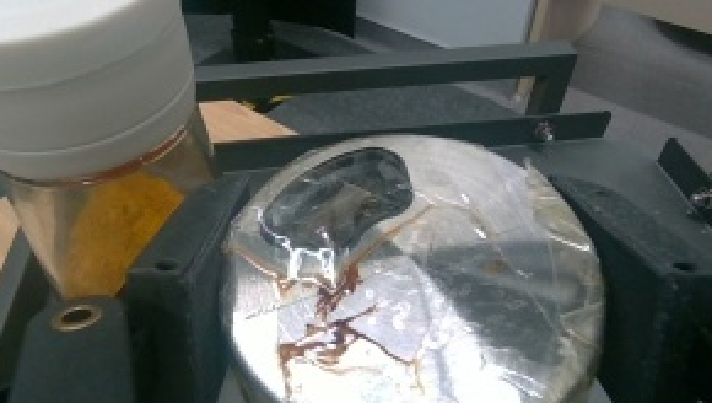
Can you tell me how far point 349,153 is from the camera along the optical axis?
0.09 m

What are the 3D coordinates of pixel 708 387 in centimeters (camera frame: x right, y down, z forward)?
(4.5, 2.4, 7.0)

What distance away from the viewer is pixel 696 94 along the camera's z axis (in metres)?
1.62

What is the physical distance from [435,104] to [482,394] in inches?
62.88

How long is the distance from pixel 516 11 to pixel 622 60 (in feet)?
1.64

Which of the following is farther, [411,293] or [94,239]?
[94,239]

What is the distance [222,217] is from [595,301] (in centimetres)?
5.6

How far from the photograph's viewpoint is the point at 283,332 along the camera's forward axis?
0.232 feet

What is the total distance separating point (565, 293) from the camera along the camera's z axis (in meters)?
0.07

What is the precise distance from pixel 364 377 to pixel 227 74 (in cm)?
23.4

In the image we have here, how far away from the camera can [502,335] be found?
70 millimetres

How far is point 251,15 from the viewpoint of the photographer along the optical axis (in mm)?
1605

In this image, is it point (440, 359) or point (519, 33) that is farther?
point (519, 33)

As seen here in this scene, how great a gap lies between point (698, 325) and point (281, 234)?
0.191 ft

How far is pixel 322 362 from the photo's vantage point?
6.7 cm

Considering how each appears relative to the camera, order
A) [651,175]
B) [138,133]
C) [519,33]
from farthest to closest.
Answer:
1. [519,33]
2. [651,175]
3. [138,133]

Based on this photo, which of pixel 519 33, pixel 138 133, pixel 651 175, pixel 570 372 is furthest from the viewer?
pixel 519 33

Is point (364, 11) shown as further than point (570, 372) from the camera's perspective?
Yes

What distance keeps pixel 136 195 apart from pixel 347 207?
72 mm

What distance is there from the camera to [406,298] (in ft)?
0.24

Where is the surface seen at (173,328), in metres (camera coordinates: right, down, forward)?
(-0.024, 0.016, 0.070)

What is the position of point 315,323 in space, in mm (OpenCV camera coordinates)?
(-5, 16, 71)

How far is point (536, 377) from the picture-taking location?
2.60 inches
